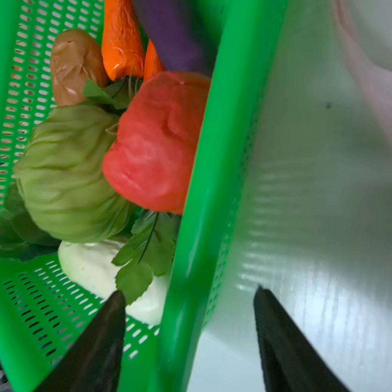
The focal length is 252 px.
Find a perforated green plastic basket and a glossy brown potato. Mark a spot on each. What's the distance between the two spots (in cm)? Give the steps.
Perforated green plastic basket: at (8, 293), depth ≈ 21.0 cm
Glossy brown potato: at (71, 70), depth ≈ 22.4 cm
Offset across the image ≈ 18.4 cm
Depth offset = 22.4 − 21.0 = 1.4 cm
Distance = √(offset across the image² + depth offset²) = √(18.4² + 1.4²) = 18.5 cm
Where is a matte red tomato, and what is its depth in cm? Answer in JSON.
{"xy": [156, 145], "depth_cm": 12.0}
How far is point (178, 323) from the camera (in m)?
0.107
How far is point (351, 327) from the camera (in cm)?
13.5
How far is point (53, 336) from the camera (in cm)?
18.0
